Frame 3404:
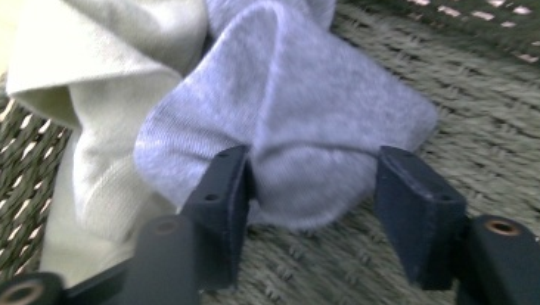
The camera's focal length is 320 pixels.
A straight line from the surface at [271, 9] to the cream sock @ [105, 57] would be 45 mm long.
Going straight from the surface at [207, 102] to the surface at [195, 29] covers 40 mm.
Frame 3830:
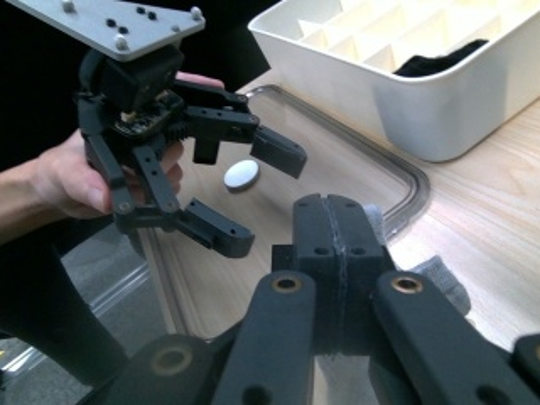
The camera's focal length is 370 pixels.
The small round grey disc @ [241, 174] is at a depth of 344 mm.
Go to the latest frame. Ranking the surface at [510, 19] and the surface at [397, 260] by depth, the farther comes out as the surface at [510, 19].
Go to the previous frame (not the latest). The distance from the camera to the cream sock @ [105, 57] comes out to 84 mm.
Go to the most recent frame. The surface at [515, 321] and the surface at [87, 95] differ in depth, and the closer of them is the surface at [515, 321].
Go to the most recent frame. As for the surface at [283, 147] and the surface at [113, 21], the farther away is the surface at [283, 147].
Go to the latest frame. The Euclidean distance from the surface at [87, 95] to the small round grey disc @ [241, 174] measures 152 mm.
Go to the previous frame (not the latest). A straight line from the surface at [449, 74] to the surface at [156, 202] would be 130 mm long.
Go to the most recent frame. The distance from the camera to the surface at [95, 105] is 220 mm.
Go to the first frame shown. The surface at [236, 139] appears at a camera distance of 95 mm.
